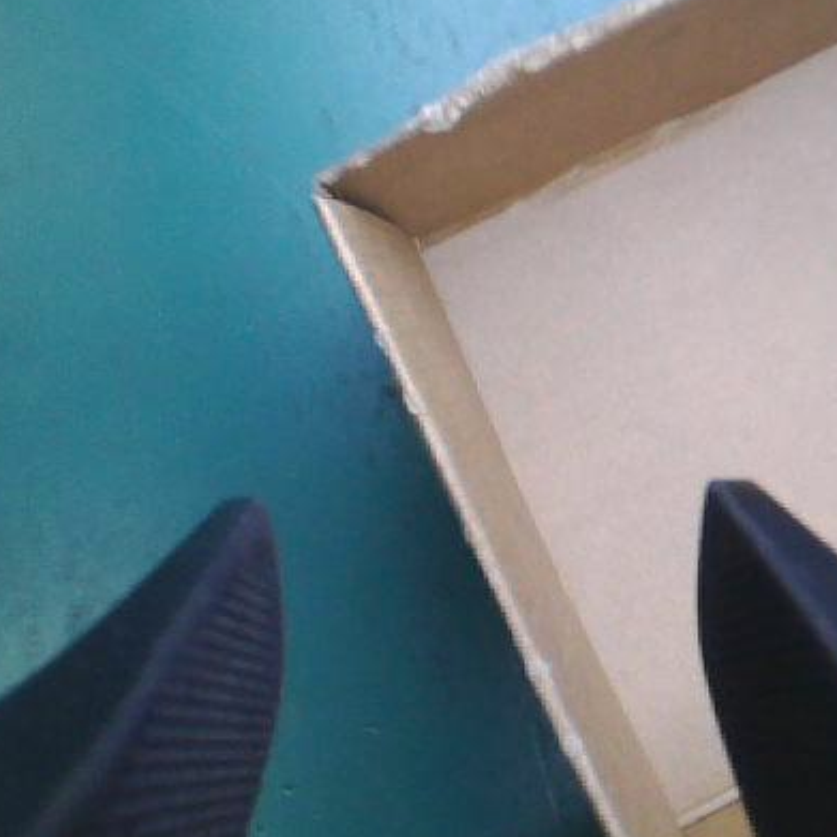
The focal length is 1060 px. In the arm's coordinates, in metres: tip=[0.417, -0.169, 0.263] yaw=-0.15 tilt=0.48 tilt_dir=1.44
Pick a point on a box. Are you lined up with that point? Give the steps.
Box: at (810, 225)
Spot straight below the gripper: (490, 481)
Error right in the image ≈ 0.095 m
Error up in the image ≈ 0.070 m
Image right, in the arm's axes = (cos(yaw), sin(yaw)) = (cos(-0.15), sin(-0.15)) = (0.989, -0.149)
Image up, in the arm's axes = (-sin(yaw), cos(yaw)) = (0.149, 0.989)
Move = error right × image right + error up × image up = 0.095 × (0.989, -0.149) + 0.070 × (0.149, 0.989) = (0.104, 0.055) m
Target = tip + move = (0.417, -0.169) + (0.104, 0.055) = (0.521, -0.114) m
Distance to move = √(0.104² + 0.055²) = 0.118 m
Lined up (within 0.02 m)? 0.118 ≥ 0.02, so no
